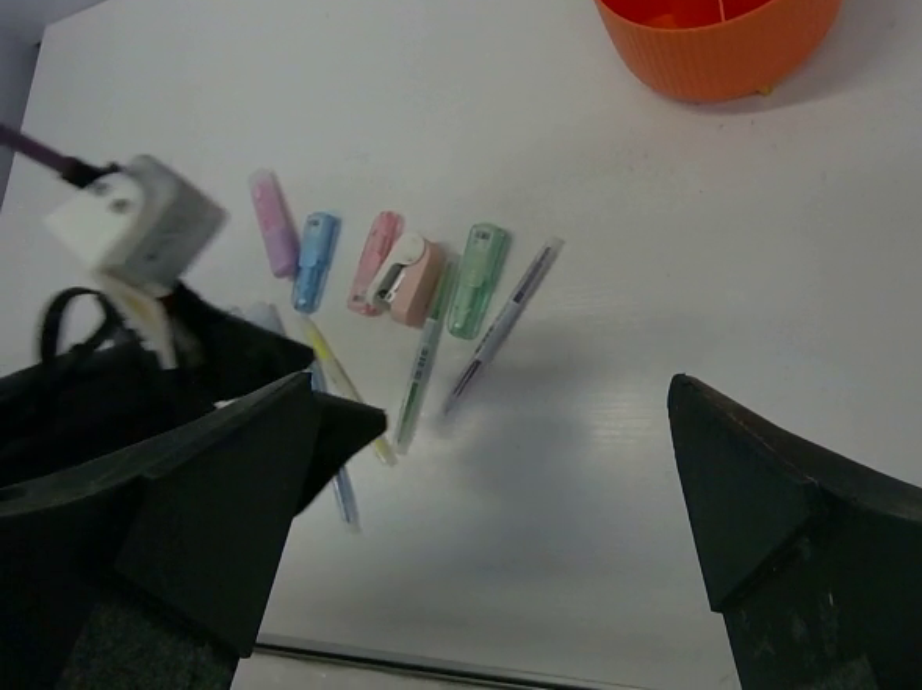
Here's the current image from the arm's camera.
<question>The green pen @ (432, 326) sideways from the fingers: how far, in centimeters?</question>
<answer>Probably 5.6 cm left.</answer>
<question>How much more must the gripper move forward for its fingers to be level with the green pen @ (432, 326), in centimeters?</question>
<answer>20.0 cm.</answer>
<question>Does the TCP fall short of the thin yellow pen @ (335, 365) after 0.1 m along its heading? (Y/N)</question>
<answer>Y.</answer>
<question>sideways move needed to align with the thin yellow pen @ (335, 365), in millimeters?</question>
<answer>About 137 mm left, I think.</answer>
